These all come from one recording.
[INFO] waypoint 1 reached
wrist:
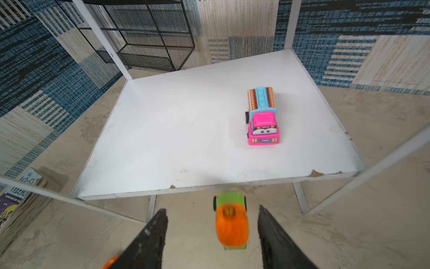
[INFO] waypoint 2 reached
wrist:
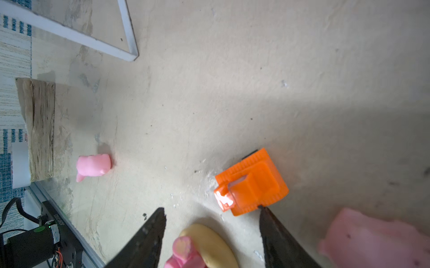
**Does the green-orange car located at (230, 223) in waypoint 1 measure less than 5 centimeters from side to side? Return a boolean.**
true

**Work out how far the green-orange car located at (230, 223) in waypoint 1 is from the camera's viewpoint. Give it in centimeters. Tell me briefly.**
Close to 12.7 centimeters.

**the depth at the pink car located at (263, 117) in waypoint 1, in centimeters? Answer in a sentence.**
The depth is 13.9 centimeters.

